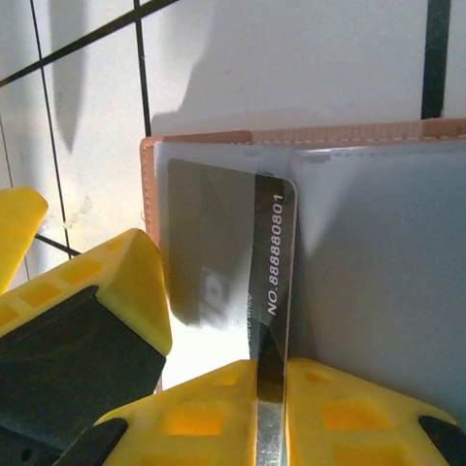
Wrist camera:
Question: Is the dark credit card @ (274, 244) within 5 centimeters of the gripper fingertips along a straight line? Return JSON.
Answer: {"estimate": true}

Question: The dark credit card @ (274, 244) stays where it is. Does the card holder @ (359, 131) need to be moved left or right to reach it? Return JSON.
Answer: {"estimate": "left"}

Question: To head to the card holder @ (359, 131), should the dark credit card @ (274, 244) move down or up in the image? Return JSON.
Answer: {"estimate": "up"}

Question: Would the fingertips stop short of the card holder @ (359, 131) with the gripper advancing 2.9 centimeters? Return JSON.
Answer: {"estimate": false}

